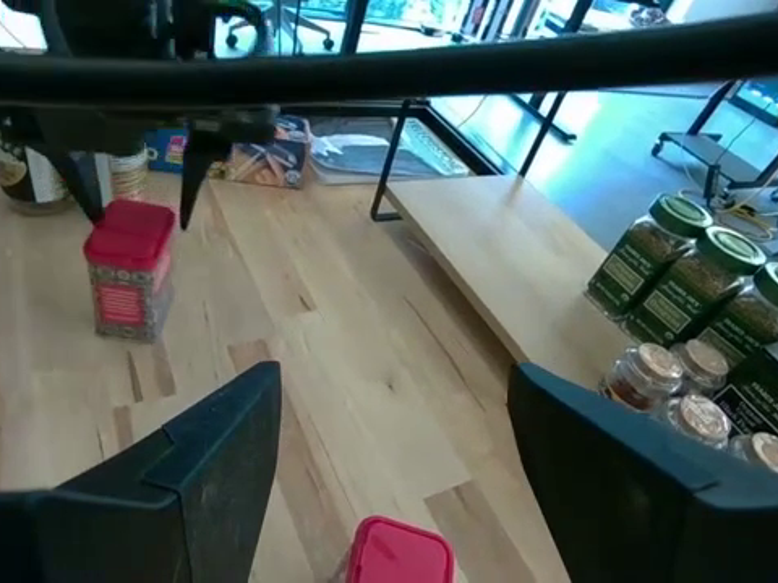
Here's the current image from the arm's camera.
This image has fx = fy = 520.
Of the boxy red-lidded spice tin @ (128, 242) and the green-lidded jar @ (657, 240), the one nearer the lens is the boxy red-lidded spice tin.
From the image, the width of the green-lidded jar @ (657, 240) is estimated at 4.5cm.
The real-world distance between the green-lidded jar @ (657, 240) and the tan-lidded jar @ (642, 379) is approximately 13.6cm.
